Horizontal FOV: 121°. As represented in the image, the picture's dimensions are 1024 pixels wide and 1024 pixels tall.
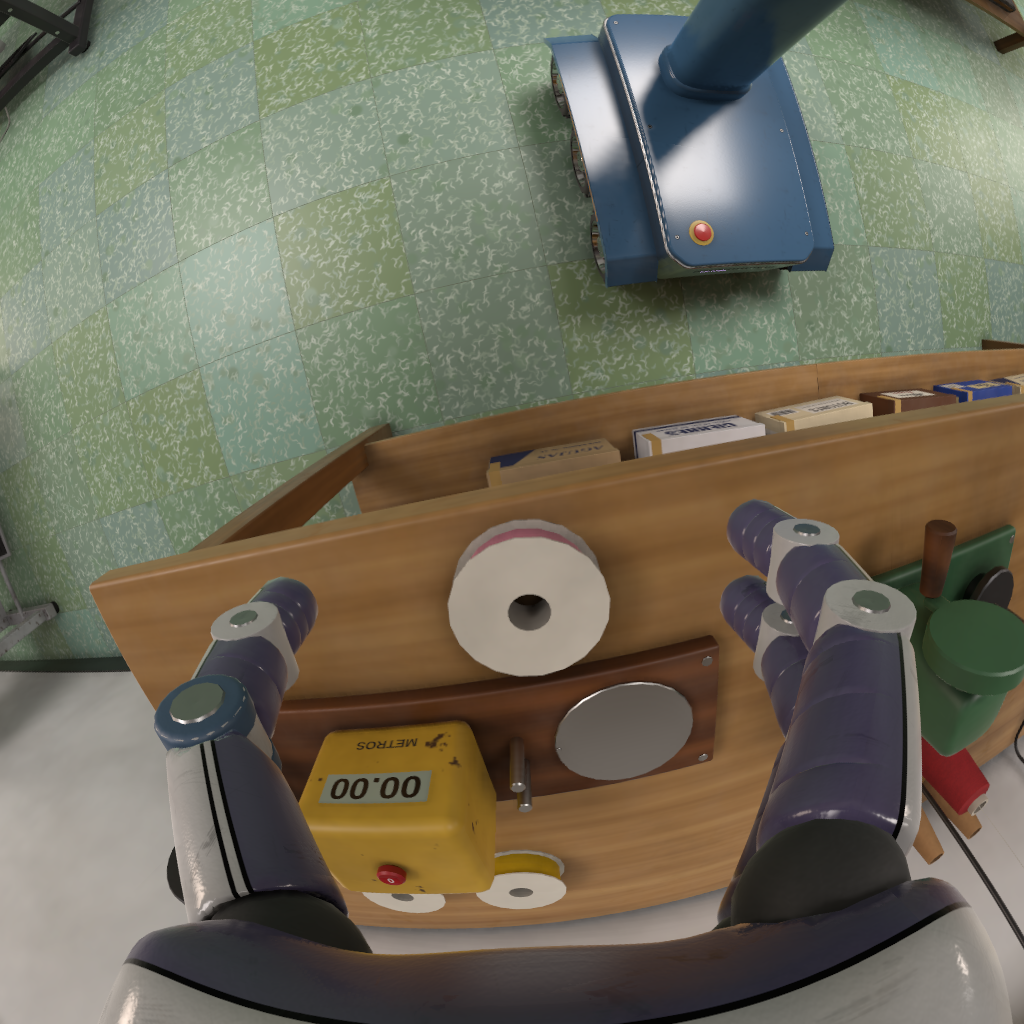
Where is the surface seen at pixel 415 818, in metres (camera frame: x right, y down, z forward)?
(-0.052, 0.166, 0.223)

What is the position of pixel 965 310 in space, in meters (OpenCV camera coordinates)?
(1.424, -0.633, 0.947)

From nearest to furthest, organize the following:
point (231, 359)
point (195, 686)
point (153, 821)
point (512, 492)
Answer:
1. point (195, 686)
2. point (512, 492)
3. point (153, 821)
4. point (231, 359)

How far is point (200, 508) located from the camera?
45.45 inches

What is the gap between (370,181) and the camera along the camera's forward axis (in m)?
0.90

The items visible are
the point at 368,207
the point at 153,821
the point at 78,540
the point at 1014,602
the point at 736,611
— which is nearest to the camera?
the point at 736,611

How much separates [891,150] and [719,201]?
87.7 cm

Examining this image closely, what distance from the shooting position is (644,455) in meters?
0.81

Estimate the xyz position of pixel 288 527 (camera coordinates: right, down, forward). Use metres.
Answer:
(-0.274, 0.019, 0.551)

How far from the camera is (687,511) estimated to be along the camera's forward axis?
0.894ft

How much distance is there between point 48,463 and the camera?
43.17 inches

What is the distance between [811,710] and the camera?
0.164ft

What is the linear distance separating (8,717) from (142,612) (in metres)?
1.87

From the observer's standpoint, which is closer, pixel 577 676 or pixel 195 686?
pixel 195 686

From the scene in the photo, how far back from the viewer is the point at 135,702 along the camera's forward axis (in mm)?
1070

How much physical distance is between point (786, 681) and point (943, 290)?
165.9 cm

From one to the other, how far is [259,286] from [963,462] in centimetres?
129.5

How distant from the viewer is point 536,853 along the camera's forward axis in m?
0.39

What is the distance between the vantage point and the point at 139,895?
477 mm

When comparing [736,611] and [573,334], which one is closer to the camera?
[736,611]

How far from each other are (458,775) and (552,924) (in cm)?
43.9

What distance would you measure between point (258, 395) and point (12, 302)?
3.867 feet

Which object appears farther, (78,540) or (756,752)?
(78,540)
